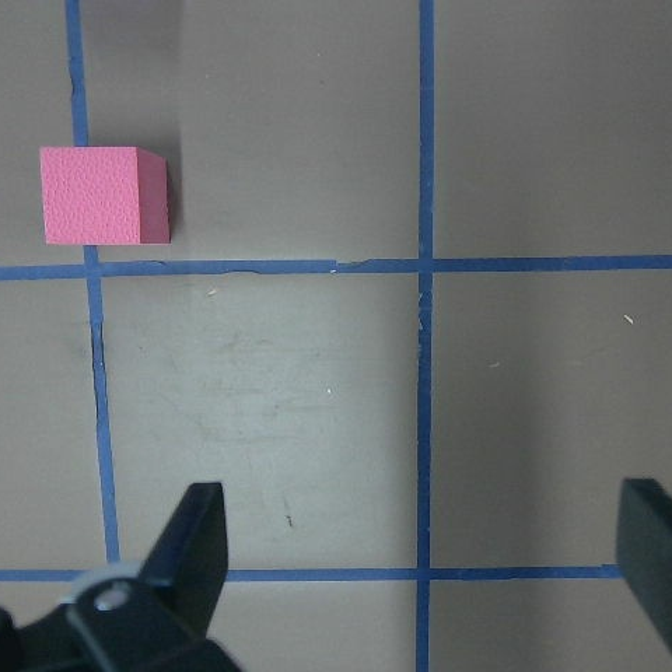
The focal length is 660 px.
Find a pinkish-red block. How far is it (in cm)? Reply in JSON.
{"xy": [102, 192], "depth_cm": 40.5}
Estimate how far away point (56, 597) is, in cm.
51.5
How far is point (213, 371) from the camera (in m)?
0.485
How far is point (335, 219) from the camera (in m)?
0.466
